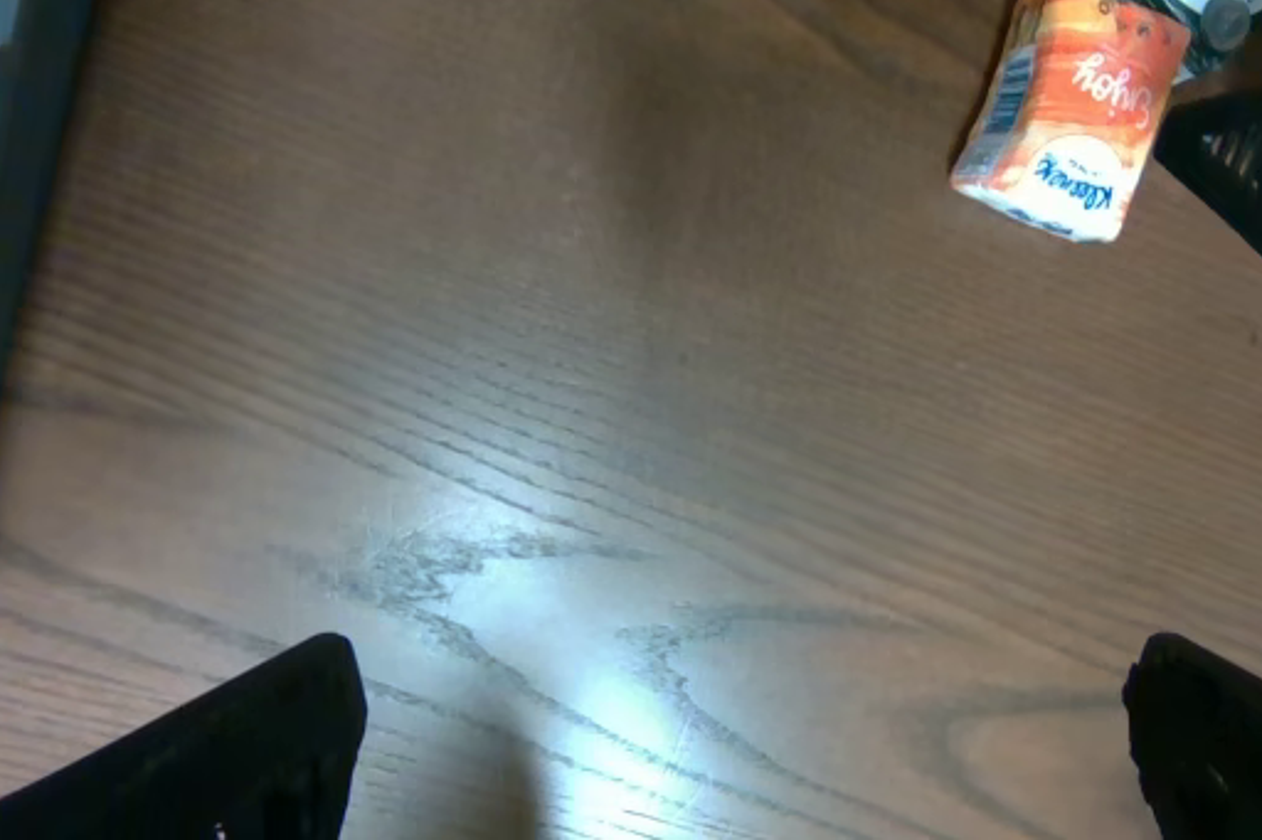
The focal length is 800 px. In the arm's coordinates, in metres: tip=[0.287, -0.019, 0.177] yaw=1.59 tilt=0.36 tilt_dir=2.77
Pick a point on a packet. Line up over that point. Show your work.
Packet: pixel (1058, 149)
Where the gripper would land: (656, 431)
Offset right in the picture: about 0.126 m
Offset up in the picture: about 0.094 m
Picture right, in the arm's axes = (cos(yaw), sin(yaw)) = (cos(1.59), sin(1.59)) = (-0.019, 1.000)
Picture up, in the arm's axes = (-sin(yaw), cos(yaw)) = (-1.000, -0.019)
Move = offset right * picture right + offset up * picture up = 0.126 * (-0.019, 1.000) + 0.094 * (-1.000, -0.019) = (-0.096, 0.124) m
New position = tip + move = (0.287, -0.019) + (-0.096, 0.124) = (0.191, 0.105) m
Length of the move = sqrt((-0.096)^2 + 0.124^2) = 0.157 m
Lined up already (within 0.02 m)? 0.157 >= 0.02, so no
